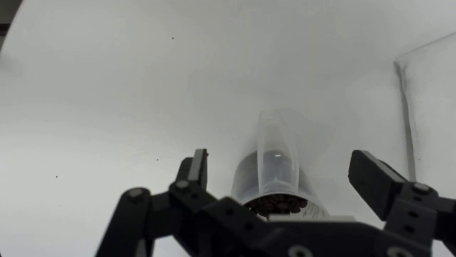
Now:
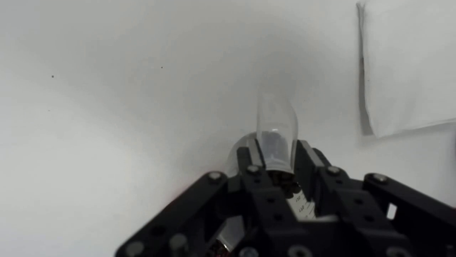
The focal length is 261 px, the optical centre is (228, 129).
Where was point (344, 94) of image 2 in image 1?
hidden
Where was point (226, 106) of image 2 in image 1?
[230, 191]
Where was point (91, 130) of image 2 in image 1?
[98, 221]
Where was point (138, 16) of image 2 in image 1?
[119, 115]
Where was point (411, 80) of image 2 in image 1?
out of view
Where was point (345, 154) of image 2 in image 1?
hidden
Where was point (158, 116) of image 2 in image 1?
hidden
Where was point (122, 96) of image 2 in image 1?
[120, 190]
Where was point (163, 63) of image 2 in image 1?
[154, 156]
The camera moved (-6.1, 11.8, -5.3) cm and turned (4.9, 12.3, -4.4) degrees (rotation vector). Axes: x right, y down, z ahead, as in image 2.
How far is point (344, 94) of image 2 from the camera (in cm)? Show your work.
Match in image 1: hidden, so can't triangulate
Depth ≈ 33.9 cm
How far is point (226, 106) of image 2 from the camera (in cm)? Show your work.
Match in image 1: (230, 191)
Lens distortion: small
Corrected for the turn = (230, 191) rotated by (-4.9, -12.3, 4.4) degrees = (167, 215)
Shift in y = 215 - 106 = 109 px
Pixels from centre = 215 - 129 = 86 px
Depth = (focal length × move down - pixels from centre × move ahead) / shift = (261 × 11.8 - 86 × (-5.3)) / 109 = (3079.8 - (-455.8)) / 109 = 3535.6 / 109 = 32.4 cm
